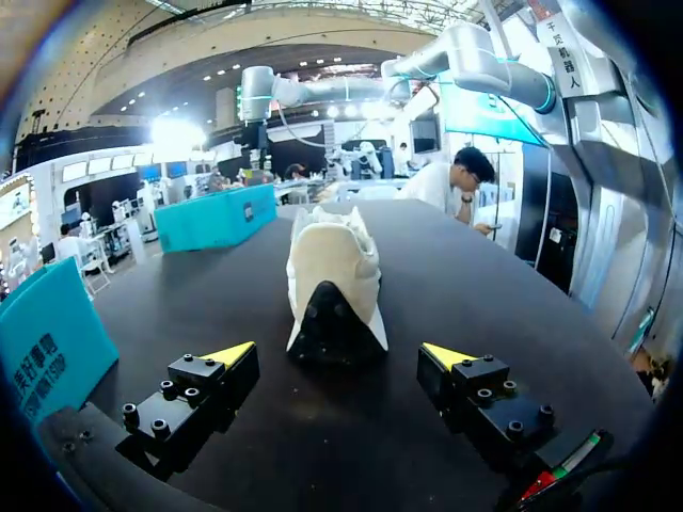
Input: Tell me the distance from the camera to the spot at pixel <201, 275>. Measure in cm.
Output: Approximately 38.7 centimetres.
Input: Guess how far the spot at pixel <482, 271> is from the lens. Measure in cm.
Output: I'd say 32.7 centimetres.
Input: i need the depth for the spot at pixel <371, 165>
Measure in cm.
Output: Somewhere near 354.0 centimetres.
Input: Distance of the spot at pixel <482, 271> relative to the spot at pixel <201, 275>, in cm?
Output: Somewhere around 51.9 centimetres.
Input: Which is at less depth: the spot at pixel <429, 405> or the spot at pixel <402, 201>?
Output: The nearer one is the spot at pixel <429, 405>.
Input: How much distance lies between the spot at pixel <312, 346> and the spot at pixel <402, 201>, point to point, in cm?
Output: I get 99.7 centimetres.
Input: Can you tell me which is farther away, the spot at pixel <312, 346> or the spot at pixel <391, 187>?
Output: The farther one is the spot at pixel <391, 187>.
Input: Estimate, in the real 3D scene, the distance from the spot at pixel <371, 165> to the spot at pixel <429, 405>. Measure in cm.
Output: I'd say 384.3 centimetres.
